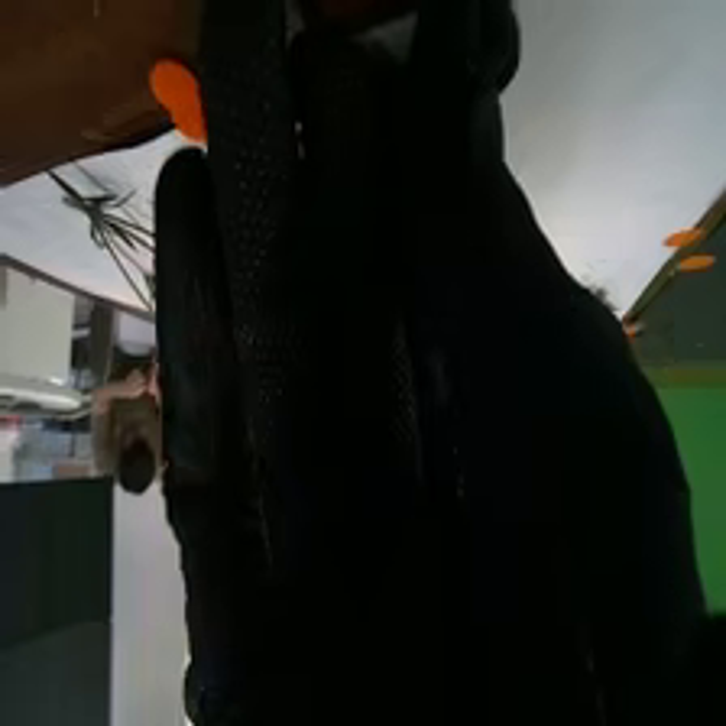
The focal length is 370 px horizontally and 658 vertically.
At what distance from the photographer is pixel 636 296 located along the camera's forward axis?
219mm

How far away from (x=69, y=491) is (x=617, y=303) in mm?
863

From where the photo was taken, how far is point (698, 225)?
159 mm

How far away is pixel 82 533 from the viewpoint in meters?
0.695

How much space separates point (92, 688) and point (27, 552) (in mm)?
190

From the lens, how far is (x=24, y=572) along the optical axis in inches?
24.29

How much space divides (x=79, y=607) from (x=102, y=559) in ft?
0.188

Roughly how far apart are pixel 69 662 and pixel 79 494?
0.170 m

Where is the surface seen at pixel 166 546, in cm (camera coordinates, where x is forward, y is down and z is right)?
(295.8, 84.9, -162.2)

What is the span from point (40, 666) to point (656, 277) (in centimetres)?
90.0

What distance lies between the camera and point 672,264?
0.187 meters

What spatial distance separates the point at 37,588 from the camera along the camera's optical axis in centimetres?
63.1

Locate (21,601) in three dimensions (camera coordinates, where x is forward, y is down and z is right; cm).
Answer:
(61.1, 22.7, -58.0)

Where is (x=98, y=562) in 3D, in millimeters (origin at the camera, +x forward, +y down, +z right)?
(716, 224, -528)

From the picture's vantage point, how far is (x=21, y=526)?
0.617 meters

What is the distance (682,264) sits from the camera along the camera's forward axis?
0.185m

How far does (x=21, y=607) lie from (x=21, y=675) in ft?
0.202

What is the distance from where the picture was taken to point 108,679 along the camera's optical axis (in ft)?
2.353
